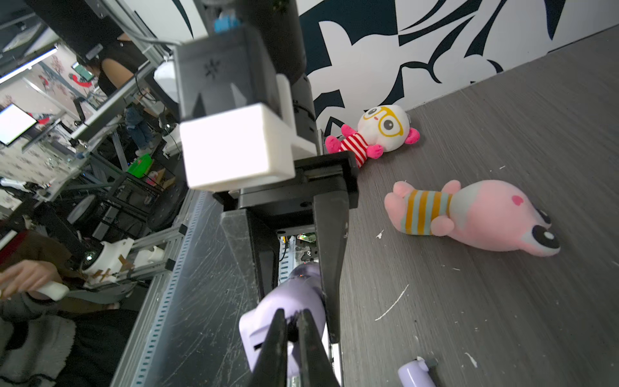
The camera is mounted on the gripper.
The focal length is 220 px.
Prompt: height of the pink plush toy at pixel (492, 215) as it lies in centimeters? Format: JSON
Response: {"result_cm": 9.2}

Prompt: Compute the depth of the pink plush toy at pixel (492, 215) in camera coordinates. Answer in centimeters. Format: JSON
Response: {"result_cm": 28.7}

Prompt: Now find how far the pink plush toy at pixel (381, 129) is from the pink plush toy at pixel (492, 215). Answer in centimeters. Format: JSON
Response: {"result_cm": 27.2}

